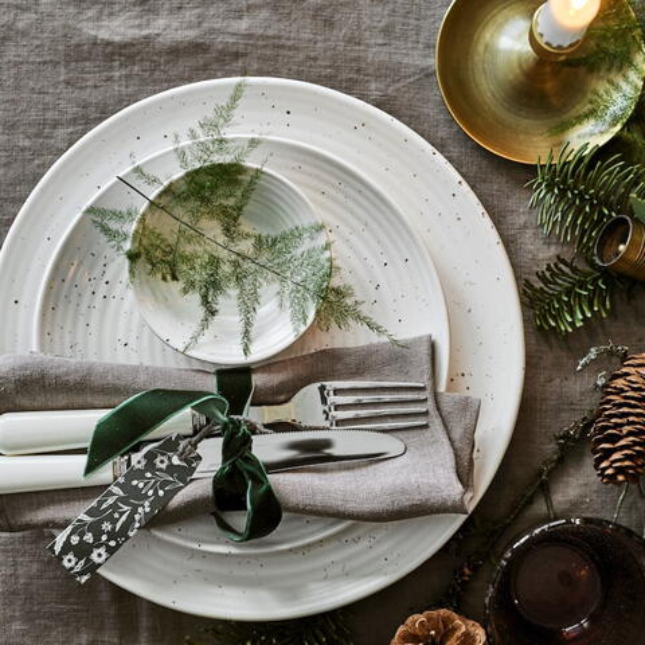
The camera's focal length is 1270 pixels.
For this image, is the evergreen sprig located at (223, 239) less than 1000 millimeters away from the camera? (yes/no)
yes
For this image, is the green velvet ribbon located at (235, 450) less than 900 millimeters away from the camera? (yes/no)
yes
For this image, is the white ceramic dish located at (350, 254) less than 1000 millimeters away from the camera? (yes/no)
yes
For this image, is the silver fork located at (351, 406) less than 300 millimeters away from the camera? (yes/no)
no
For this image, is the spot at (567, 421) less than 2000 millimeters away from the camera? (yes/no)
yes
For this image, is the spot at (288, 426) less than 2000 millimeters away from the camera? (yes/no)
yes
